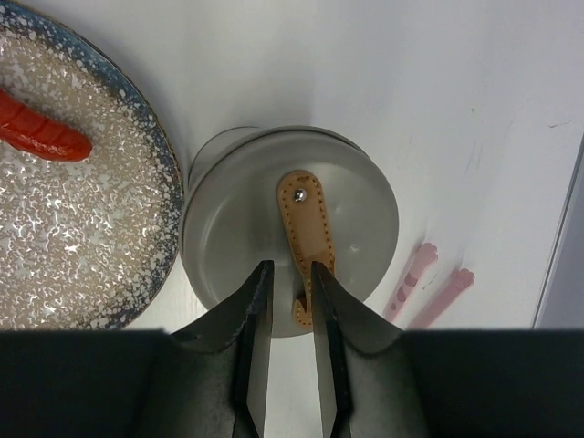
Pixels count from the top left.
How far off is the red sausage from the hand's fingertips?
[A] 8.3 in
[B] 15.0 in
[C] 2.6 in
[D] 4.6 in
Answer:
[A] 8.3 in
Are the gripper fingertips closer than 20 in to the speckled plate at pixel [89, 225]?
[A] No
[B] Yes
Answer:
[B] Yes
